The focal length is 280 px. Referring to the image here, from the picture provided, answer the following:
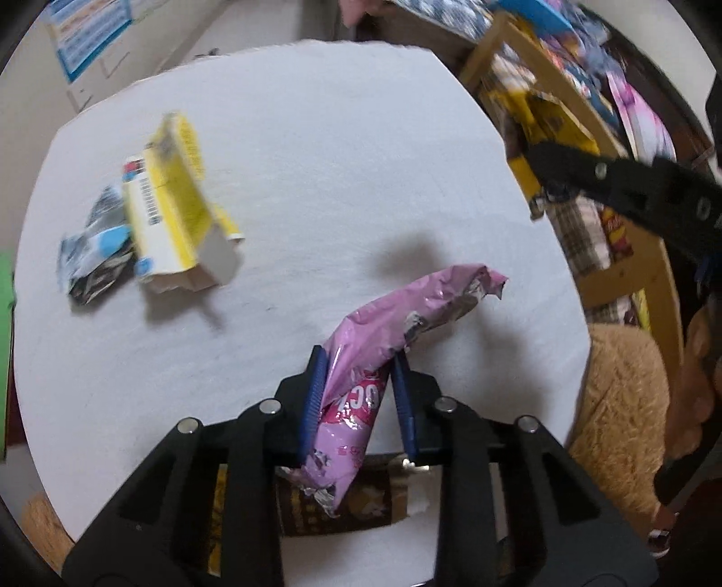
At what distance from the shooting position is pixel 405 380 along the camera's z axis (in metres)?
0.092

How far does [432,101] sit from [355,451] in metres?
0.304

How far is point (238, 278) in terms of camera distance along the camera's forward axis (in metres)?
0.153

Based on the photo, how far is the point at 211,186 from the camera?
0.166m

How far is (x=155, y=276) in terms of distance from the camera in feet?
0.355

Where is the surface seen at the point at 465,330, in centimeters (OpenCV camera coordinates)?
(7.0, 3.1, 17.2)

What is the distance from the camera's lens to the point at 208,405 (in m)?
0.129

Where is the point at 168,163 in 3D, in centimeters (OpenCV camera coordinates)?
(-11.6, -7.2, 12.8)

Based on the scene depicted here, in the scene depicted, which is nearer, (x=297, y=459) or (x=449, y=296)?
(x=297, y=459)

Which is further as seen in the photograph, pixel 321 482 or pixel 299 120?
pixel 299 120

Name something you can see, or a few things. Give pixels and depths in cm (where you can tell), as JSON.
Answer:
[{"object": "white table", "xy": [316, 136], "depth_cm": 19.5}, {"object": "pink snack wrapper", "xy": [397, 312], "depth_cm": 11.8}, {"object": "tan furry cushion", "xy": [618, 407]}, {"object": "brown packet", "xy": [343, 506]}, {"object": "torn yellow box", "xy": [176, 203], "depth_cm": 12.4}, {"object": "blue-black wrapper", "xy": [95, 249]}]

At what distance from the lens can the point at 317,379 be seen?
0.097m

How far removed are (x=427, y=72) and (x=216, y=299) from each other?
33.5cm

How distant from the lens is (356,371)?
0.110 m

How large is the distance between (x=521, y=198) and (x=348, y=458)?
0.831 ft

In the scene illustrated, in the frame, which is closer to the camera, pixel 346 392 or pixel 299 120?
pixel 346 392

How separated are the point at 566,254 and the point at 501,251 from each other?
0.233 metres

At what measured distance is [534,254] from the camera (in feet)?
0.675
